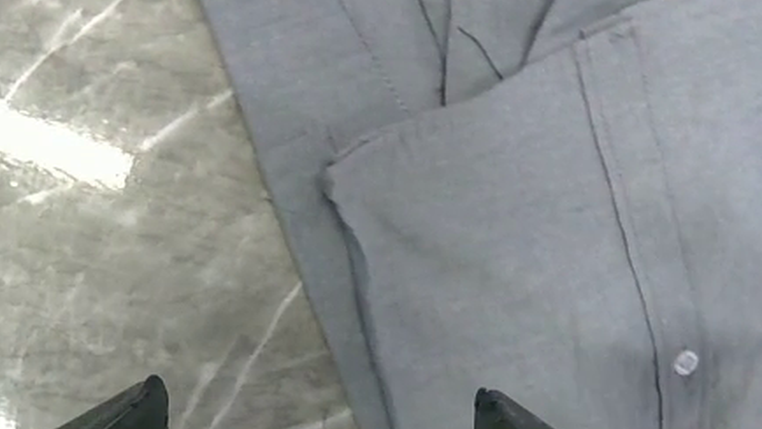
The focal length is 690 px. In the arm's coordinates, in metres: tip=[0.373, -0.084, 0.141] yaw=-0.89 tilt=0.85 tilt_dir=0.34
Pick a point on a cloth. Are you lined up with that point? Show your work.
Cloth: at (525, 104)
Spot straight below the gripper: (213, 335)
Error right in the picture ≈ 0.118 m
Error up in the picture ≈ 0.092 m
Picture right, in the arm's axes = (cos(yaw), sin(yaw)) = (cos(-0.89), sin(-0.89)) = (0.629, -0.777)
Picture up, in the arm's axes = (-sin(yaw), cos(yaw)) = (0.777, 0.629)
Move = error right × picture right + error up × picture up = 0.118 × (0.629, -0.777) + 0.092 × (0.777, 0.629) = (0.146, -0.034) m
Goal = tip + move = (0.373, -0.084) + (0.146, -0.034) = (0.519, -0.118) m
Distance to move = √(0.146² + (-0.034)²) = 0.150 m
Lined up (within 0.02 m)? 0.150 ≥ 0.02, so no
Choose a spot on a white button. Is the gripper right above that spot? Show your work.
White button: at (685, 363)
Spot straight below the gripper: (213, 335)
Error right in the picture ≈ 0.200 m
Error up in the picture ≈ -0.013 m
Picture right, in the arm's axes = (cos(yaw), sin(yaw)) = (cos(-0.89), sin(-0.89)) = (0.629, -0.777)
Picture up, in the arm's axes = (-sin(yaw), cos(yaw)) = (0.777, 0.629)
Move = error right × picture right + error up × picture up = 0.200 × (0.629, -0.777) + (-0.013) × (0.777, 0.629) = (0.116, -0.164) m
Goal = tip + move = (0.373, -0.084) + (0.116, -0.164) = (0.489, -0.248) m
Distance to move = √(0.116² + (-0.164)²) = 0.201 m
Lined up (within 0.02 m)? 0.201 ≥ 0.02, so no
